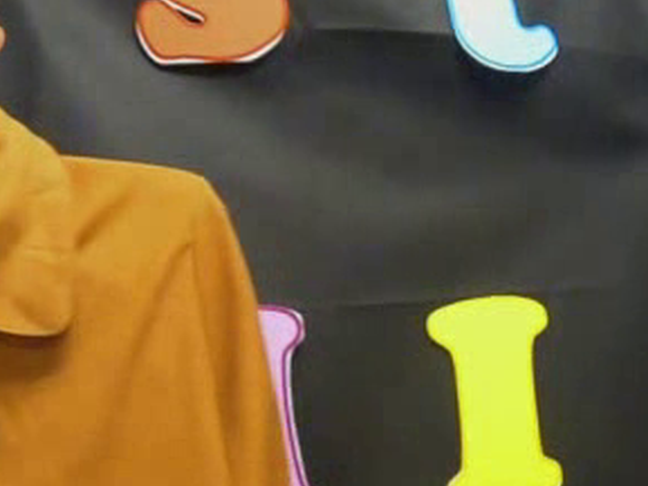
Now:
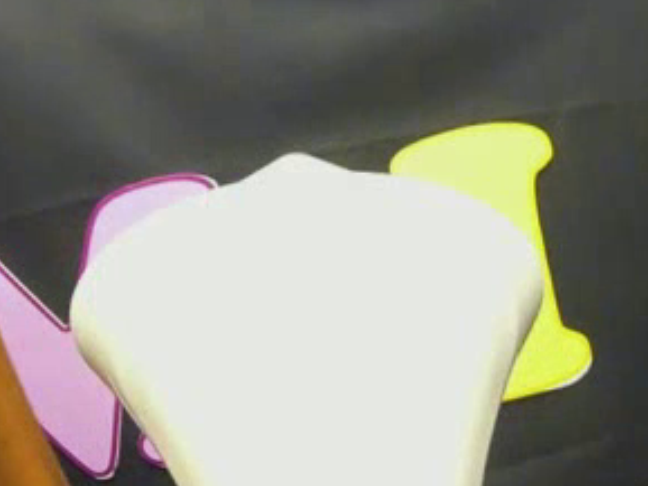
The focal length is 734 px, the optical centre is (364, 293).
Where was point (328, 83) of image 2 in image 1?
[388, 251]
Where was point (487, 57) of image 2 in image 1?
[506, 242]
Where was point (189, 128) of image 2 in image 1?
[285, 272]
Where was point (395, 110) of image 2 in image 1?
[435, 279]
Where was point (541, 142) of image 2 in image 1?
[539, 313]
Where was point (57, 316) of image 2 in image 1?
hidden
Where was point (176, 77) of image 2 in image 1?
[273, 223]
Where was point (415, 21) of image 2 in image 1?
[459, 206]
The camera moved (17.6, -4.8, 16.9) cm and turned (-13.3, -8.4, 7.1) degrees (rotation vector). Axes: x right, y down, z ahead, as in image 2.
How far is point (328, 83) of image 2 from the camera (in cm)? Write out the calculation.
Match in image 1: (388, 251)
Lens distortion: too large to triangulate
Depth ≈ 69.9 cm
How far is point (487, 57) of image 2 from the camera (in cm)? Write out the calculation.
Match in image 1: (506, 242)
Lens distortion: too large to triangulate
Depth ≈ 72.0 cm
